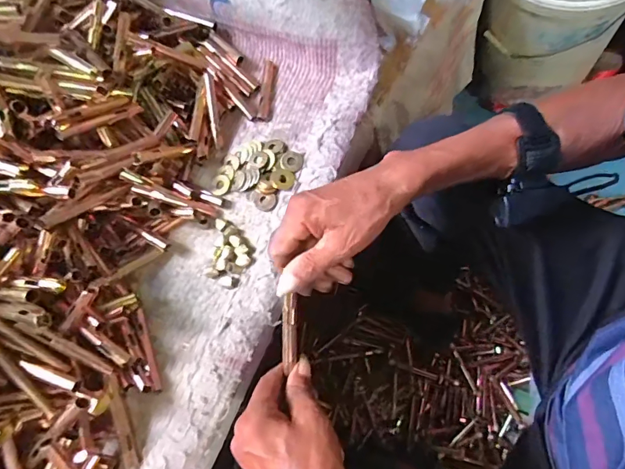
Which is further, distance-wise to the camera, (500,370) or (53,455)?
(500,370)

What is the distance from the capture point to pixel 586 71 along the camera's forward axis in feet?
3.13

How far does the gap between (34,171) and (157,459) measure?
0.29 m

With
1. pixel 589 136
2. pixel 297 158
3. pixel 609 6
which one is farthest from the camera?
pixel 609 6

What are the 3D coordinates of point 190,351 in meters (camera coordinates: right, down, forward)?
(-0.118, 0.114, 0.428)

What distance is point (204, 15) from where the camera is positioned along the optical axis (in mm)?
548

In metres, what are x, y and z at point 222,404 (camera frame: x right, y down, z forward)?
(-0.083, 0.158, 0.402)

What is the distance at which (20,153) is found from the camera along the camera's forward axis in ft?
1.40

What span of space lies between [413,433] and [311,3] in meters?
0.71

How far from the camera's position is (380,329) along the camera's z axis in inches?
32.67

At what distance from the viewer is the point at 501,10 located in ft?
2.81

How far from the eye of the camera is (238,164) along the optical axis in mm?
498

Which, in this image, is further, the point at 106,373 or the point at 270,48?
the point at 270,48

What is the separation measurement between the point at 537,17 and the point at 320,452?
2.868 feet

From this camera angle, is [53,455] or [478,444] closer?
[53,455]

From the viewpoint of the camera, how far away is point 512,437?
756mm

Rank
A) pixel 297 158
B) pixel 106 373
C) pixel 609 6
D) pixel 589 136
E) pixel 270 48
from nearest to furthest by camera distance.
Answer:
pixel 589 136 < pixel 106 373 < pixel 297 158 < pixel 270 48 < pixel 609 6

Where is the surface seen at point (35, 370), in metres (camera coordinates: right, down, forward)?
(-0.230, 0.113, 0.377)

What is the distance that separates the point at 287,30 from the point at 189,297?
12.92 inches

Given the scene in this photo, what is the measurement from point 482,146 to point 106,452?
0.44 m

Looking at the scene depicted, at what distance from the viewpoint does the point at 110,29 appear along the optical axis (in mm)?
490

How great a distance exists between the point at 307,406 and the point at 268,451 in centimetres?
4.2

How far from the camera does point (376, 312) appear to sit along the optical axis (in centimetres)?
85.5
